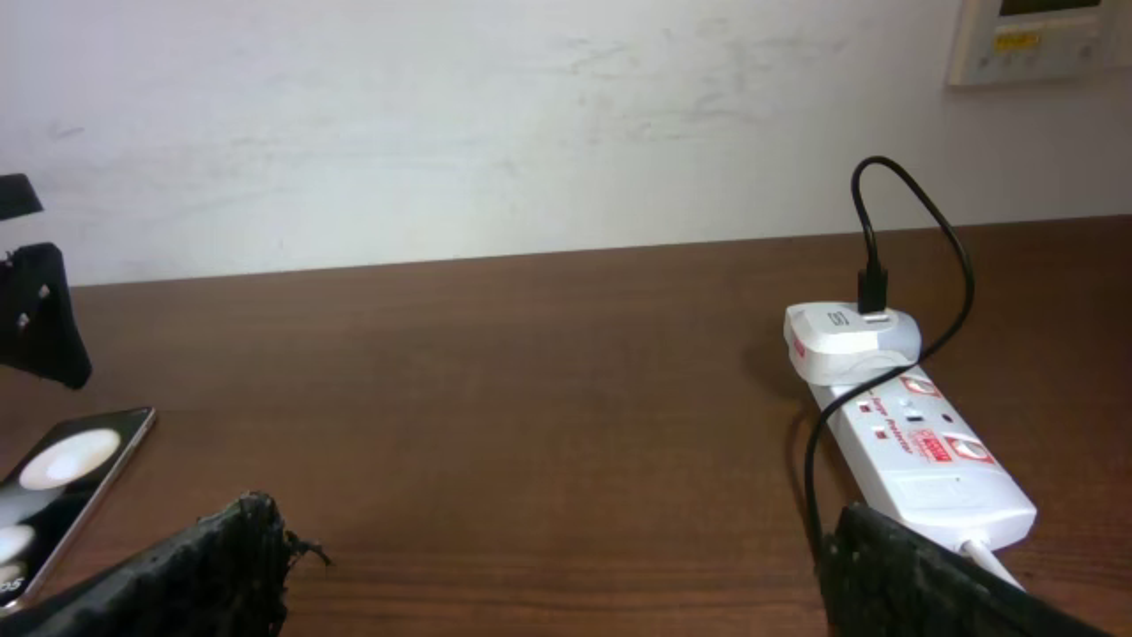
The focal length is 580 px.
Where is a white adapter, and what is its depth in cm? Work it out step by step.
Location: (851, 345)
Opposite edges: (852, 306), (852, 383)
Apparent span = 383 - 306 = 77 px
Physical span ≈ 4.7 cm
Distance = focal length × physical span / apparent span = 580 × 4.7 / 77 = 35.4 cm
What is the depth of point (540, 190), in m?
0.598
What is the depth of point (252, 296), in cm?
60.5
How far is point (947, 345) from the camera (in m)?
0.415
